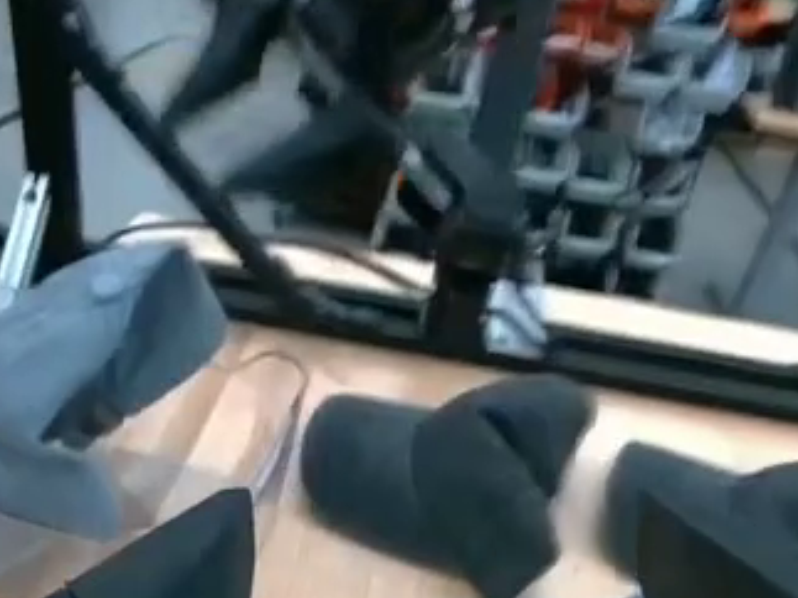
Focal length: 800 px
Question: Along the approach axis only, how far from the fingertips to the grey cap at (x=85, y=339)? Answer in centimetres. Round it.
Answer: 26 cm

Question: Is the grey cap at (x=85, y=339) positioned to the left or right of the gripper in this frame?
Answer: Left

